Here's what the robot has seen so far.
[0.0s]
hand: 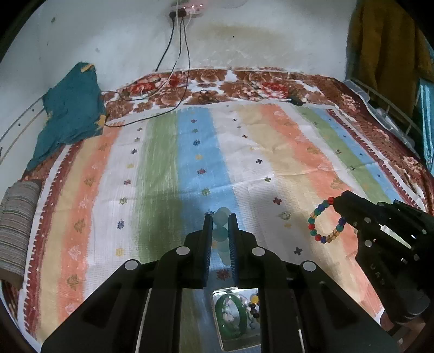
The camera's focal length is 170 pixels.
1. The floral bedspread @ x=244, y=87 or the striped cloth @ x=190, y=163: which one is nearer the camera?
The striped cloth
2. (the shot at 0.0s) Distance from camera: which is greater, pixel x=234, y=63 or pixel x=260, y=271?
Pixel x=234, y=63
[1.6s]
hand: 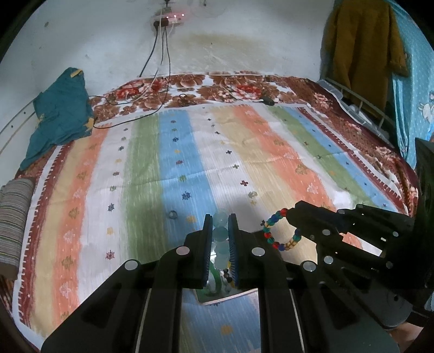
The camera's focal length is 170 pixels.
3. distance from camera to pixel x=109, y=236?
About 0.280m
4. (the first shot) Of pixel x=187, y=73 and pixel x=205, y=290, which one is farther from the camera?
Pixel x=187, y=73
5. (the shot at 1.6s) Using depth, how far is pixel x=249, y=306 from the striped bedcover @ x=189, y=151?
About 0.413m
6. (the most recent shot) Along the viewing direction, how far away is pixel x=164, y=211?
About 0.342m
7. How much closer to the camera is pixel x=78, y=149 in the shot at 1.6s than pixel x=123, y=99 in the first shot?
0.187m
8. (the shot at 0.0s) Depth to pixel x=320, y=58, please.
About 0.733m
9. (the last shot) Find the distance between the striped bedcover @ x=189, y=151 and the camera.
About 0.476m
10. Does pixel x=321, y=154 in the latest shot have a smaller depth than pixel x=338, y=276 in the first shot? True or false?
False
